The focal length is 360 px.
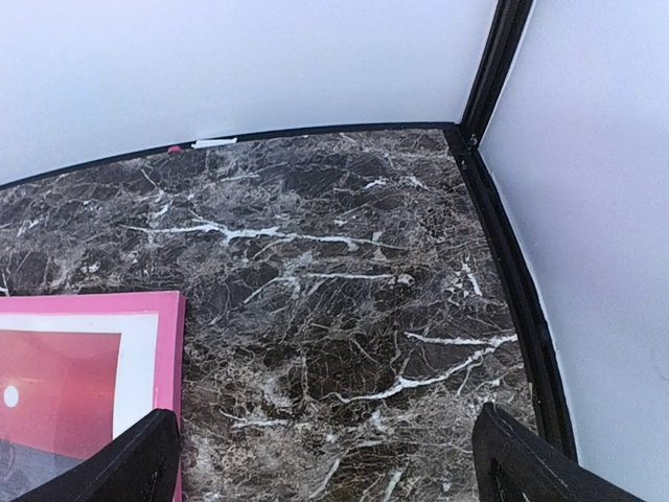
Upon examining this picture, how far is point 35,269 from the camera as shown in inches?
13.93

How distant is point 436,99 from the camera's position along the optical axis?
457mm

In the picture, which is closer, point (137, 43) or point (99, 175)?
point (137, 43)

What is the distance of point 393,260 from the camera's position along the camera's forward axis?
1.177ft

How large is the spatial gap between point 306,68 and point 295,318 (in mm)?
294

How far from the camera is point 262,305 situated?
336mm

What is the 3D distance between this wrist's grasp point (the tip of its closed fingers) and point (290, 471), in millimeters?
215

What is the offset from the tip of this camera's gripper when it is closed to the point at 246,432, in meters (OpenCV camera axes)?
(-0.068, 0.103, 0.183)

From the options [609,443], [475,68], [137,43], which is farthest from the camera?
[475,68]

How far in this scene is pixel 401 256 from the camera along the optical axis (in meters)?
0.36

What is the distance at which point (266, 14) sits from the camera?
0.33 meters

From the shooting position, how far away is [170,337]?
30.1 centimetres

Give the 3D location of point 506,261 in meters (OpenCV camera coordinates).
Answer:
(0.208, 0.012, 0.374)

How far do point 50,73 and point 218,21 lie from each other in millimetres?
233

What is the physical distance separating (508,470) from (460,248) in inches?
12.43

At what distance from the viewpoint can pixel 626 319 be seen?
241 millimetres

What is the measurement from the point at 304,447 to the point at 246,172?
1.017 feet

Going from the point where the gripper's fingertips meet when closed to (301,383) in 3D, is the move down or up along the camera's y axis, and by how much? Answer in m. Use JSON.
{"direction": "down", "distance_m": 0.063}

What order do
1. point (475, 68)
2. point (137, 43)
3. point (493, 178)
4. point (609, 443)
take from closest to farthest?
point (609, 443) < point (137, 43) < point (475, 68) < point (493, 178)

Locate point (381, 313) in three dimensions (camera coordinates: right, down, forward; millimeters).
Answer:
(53, 58, 331)

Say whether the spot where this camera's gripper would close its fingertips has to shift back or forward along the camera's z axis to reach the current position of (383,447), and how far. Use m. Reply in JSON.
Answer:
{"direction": "forward", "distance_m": 0.177}

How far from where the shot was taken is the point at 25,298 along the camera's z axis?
316mm

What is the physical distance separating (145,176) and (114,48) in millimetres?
171

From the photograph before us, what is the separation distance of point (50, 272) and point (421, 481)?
464 mm

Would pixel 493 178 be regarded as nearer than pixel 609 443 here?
No

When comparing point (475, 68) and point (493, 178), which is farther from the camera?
point (493, 178)

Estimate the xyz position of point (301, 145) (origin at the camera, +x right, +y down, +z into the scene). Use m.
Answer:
(-0.030, -0.134, 0.441)
